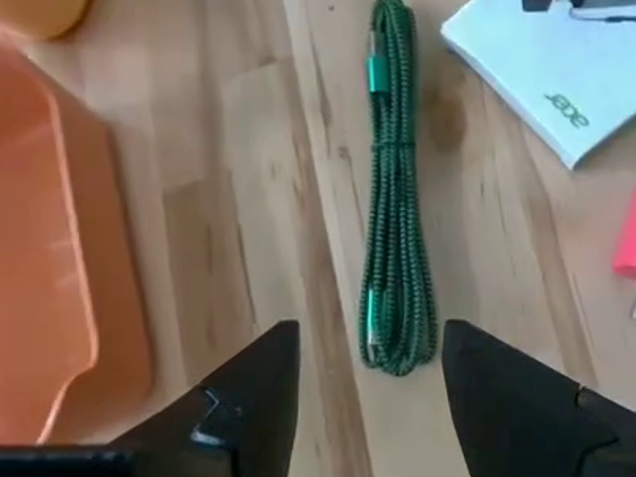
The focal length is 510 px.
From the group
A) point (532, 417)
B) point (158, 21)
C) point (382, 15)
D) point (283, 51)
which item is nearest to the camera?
point (532, 417)

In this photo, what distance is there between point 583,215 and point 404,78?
96 millimetres

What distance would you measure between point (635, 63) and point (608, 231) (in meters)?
0.065

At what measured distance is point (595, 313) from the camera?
198 mm

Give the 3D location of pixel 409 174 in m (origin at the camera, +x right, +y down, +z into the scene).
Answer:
(0.040, -0.028, 0.223)

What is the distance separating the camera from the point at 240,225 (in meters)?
0.259

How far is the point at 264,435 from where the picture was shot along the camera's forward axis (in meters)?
0.074

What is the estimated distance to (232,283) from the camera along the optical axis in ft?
0.837

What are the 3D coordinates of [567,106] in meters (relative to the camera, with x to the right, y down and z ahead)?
(0.100, -0.053, 0.202)

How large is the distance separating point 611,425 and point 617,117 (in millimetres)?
171

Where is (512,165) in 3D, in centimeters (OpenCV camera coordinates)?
(8.4, -3.2, 21.9)

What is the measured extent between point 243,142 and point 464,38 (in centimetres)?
11.7

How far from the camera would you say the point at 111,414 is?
8.91 inches

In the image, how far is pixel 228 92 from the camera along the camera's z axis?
0.899 feet

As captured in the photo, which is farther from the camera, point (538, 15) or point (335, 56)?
point (335, 56)

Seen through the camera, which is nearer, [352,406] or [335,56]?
[352,406]

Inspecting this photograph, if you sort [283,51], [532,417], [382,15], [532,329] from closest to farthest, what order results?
[532,417] → [532,329] → [382,15] → [283,51]

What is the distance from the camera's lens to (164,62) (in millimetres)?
291

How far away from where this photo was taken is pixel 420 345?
21.3 centimetres

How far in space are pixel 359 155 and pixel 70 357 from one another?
7.38 inches

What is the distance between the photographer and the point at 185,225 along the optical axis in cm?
27.0

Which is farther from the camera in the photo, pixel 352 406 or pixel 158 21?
pixel 158 21

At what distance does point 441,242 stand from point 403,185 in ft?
0.099
